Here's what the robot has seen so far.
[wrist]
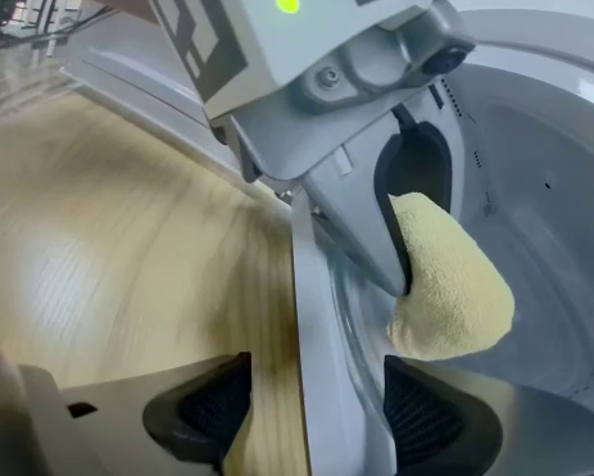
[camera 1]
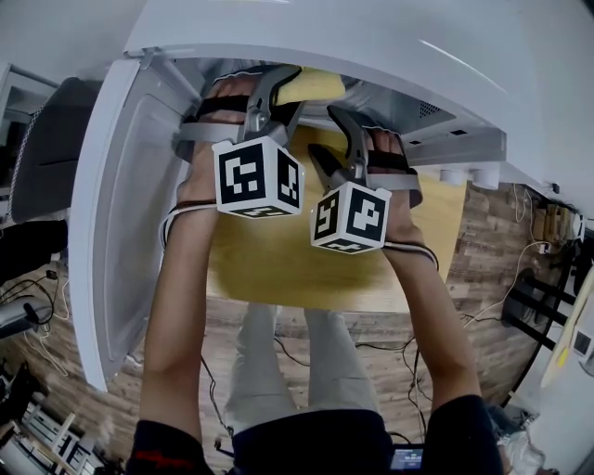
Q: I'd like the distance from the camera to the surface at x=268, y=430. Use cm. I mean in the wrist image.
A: 7.9
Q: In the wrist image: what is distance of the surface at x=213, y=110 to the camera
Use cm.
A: 7.4
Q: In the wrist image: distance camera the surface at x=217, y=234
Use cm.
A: 15.6
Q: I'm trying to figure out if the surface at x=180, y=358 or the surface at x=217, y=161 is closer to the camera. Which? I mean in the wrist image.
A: surface at x=180, y=358
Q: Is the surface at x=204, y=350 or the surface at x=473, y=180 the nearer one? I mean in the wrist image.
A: surface at x=204, y=350
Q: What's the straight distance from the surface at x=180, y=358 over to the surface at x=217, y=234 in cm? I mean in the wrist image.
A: 9.8
